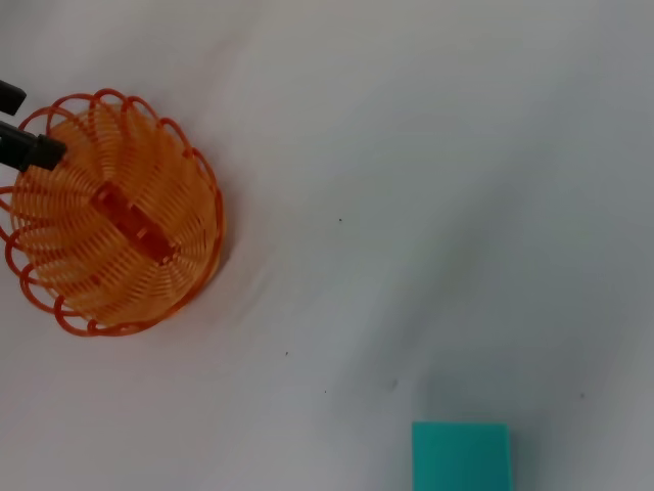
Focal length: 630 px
depth of point (367, 198)
Roughly is fine.
=> 36 centimetres
Would the plain teal square be more than 62 centimetres from the camera in this shot?
=> No
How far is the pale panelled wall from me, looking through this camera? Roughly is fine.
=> Not visible
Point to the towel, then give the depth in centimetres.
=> No towel in this image
Along the viewing direction, how far away is point (527, 217)? Roughly is fine.
=> 34 centimetres
